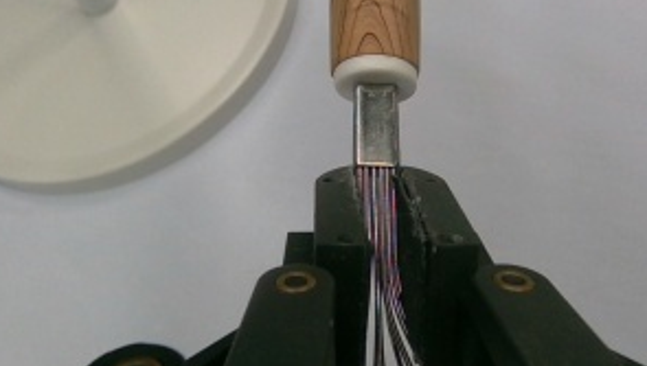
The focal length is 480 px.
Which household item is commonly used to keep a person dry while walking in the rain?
An umbrella
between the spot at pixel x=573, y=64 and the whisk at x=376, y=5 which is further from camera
The spot at pixel x=573, y=64.
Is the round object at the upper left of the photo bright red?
No, the round object is off-white.
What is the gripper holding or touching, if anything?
A utensil with thin, wire-like strands
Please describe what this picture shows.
A black gripper holds a utensil with a wood-patterned handle, a white collar and thin strands above a pale surface, with part of an off-white round object at the upper left.
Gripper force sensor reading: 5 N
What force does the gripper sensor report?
5 N
